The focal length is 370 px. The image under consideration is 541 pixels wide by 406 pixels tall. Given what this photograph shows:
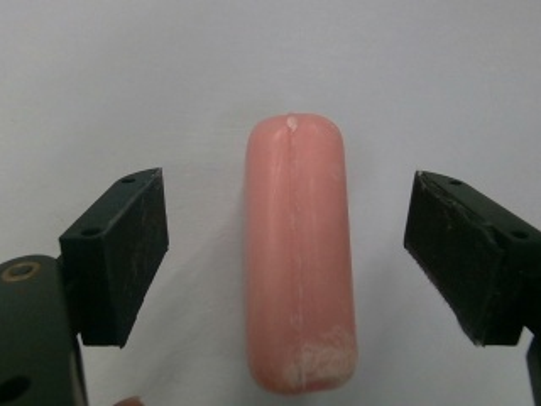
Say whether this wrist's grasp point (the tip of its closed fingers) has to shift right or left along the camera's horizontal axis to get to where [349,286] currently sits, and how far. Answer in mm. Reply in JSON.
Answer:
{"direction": "right", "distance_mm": 19}

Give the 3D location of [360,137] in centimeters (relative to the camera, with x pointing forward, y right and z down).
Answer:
(16.8, 4.1, -3.0)

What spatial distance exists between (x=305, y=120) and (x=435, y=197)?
0.138 ft

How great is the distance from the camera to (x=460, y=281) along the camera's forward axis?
85mm

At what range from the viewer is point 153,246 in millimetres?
96

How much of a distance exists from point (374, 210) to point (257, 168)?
0.241 ft

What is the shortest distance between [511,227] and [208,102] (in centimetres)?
12.9

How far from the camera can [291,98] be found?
0.169m

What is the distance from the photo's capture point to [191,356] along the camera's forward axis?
14.0 centimetres

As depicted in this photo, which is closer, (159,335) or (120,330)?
(120,330)

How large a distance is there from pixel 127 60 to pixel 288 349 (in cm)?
14.5

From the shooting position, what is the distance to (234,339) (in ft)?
0.470

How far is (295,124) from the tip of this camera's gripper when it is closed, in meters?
0.019

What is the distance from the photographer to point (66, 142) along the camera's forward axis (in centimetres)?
15.6

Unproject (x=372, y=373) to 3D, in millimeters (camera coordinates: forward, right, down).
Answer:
(145, 40, 67)

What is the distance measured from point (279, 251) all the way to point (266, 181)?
20 mm

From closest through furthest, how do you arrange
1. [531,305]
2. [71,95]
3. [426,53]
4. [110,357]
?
[531,305] < [110,357] < [71,95] < [426,53]

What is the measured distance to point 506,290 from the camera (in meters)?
0.074

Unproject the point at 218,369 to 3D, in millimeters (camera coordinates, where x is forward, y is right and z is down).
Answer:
(140, -20, 64)

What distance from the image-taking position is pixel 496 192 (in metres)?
0.168

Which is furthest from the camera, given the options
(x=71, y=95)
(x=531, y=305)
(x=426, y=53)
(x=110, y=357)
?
(x=426, y=53)

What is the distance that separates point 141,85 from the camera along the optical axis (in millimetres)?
165

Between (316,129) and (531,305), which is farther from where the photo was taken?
(316,129)

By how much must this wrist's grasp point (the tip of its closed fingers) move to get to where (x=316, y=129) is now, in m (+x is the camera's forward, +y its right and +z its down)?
(0.001, 0.011, -0.017)

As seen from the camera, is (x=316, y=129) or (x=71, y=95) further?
(x=71, y=95)

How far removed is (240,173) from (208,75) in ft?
0.162

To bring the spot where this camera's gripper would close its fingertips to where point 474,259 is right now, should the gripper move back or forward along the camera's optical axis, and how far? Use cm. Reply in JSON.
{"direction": "back", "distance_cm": 2.8}
